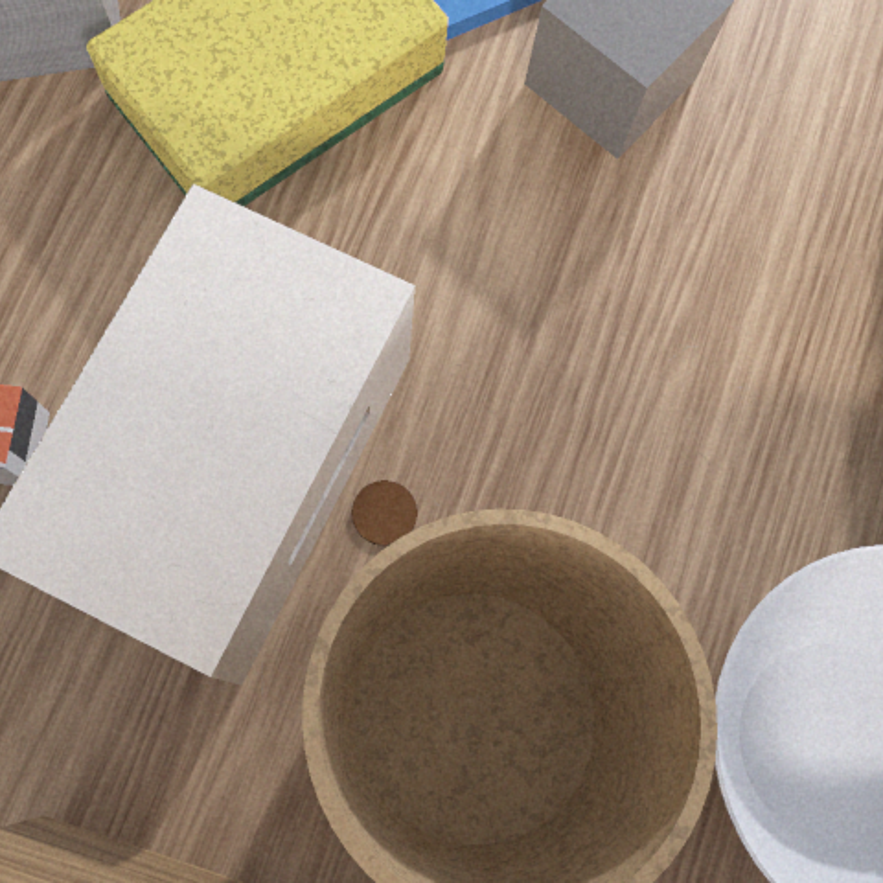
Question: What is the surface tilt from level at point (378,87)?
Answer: 90 degrees

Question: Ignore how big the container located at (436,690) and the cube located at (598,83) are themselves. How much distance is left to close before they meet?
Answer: 0.156 metres

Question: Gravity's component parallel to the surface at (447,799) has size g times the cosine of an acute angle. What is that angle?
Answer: 90 degrees

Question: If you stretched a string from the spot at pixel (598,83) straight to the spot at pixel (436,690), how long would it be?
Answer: 0.206 metres

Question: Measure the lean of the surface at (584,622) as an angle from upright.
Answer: 4 degrees

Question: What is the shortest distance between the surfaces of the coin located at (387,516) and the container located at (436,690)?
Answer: 0.018 metres

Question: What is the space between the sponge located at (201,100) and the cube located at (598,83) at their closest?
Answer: 0.030 metres

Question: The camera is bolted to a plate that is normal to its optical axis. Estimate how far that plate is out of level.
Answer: 15 degrees

